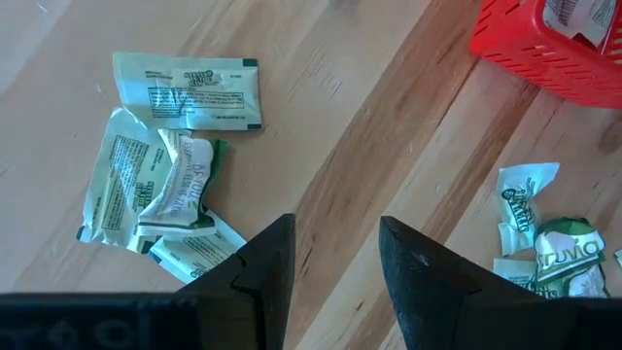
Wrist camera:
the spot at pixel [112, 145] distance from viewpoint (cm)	14.3
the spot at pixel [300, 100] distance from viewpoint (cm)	16.1
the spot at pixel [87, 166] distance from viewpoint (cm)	14.3
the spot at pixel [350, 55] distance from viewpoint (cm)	16.5
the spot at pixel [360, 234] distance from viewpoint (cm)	17.4
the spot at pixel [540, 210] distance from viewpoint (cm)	19.9
